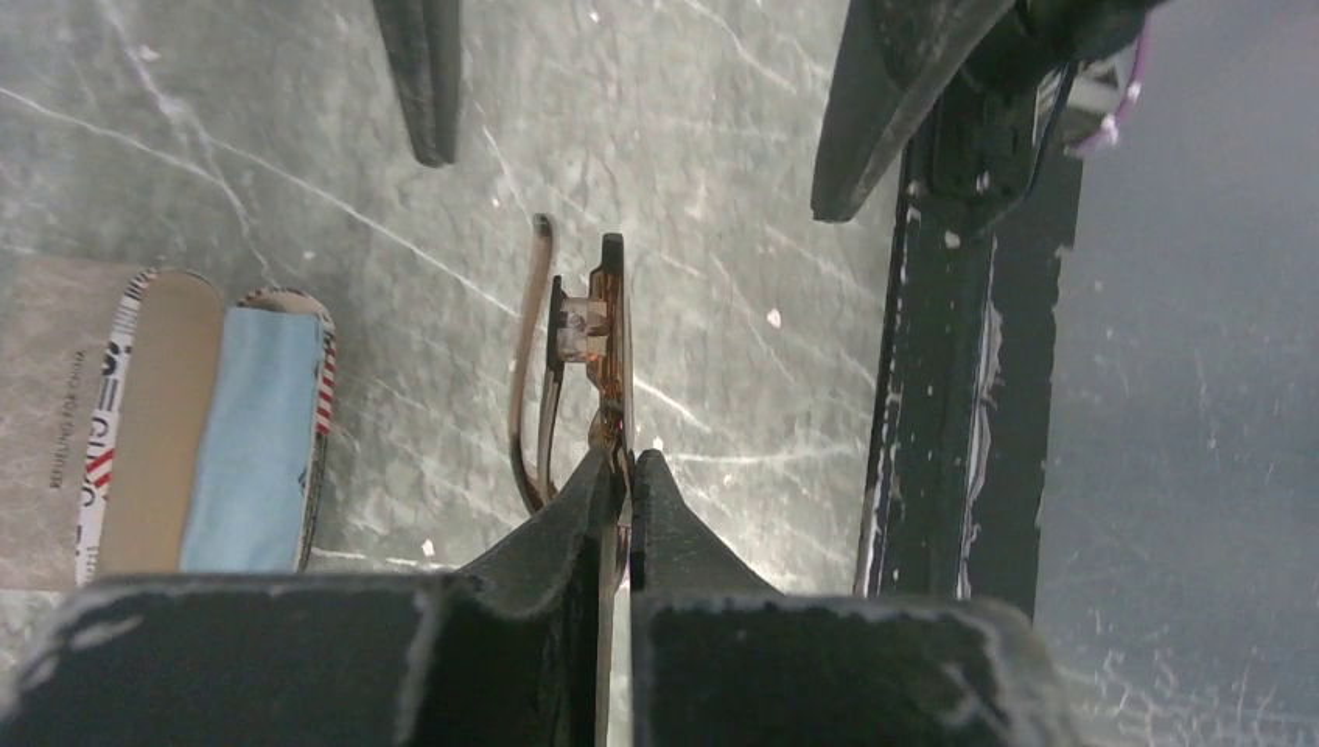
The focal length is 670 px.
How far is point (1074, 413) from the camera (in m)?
0.45
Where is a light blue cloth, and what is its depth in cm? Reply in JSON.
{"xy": [254, 452], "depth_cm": 34.8}
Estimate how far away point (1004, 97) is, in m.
0.44
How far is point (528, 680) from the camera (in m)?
0.05
